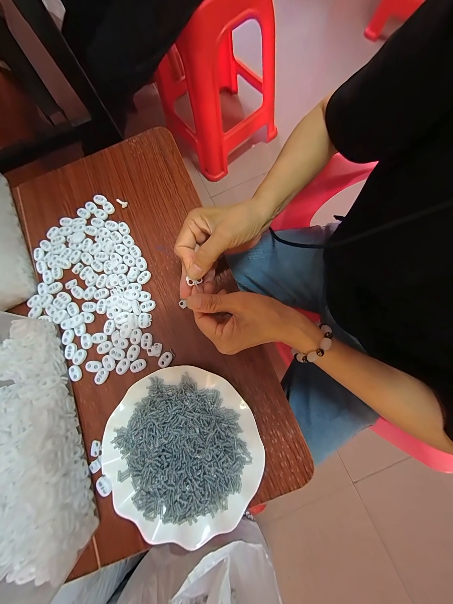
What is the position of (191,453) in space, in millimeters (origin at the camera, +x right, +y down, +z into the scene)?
(-43, 184, 253)

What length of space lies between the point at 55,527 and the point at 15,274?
31.8 cm

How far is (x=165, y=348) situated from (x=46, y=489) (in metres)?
0.187

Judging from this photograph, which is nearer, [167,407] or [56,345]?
[167,407]

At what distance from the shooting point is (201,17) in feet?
1.713

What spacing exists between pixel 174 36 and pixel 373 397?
34.77 inches

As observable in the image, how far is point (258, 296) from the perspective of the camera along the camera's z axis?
0.223 metres

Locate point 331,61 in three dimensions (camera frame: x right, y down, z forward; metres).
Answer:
(0.641, -1.462, 1.267)

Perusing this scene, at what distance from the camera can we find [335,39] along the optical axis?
1.216 m

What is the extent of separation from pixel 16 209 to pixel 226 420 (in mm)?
478

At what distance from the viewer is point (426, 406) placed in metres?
0.219

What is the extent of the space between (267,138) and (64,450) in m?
1.180

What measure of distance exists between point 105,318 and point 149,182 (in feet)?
0.764

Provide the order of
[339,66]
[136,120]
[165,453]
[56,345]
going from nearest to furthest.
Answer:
1. [165,453]
2. [56,345]
3. [136,120]
4. [339,66]

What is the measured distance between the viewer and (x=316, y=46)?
1.235 meters

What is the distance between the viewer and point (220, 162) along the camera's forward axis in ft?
2.876

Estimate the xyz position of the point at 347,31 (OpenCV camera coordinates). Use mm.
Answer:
(696, -1555, 1195)

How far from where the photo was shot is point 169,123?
847 mm

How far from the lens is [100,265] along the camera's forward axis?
1.055ft

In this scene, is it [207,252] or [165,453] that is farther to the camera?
[165,453]

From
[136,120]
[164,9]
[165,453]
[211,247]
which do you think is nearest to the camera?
[211,247]

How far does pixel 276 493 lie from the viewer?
248 mm
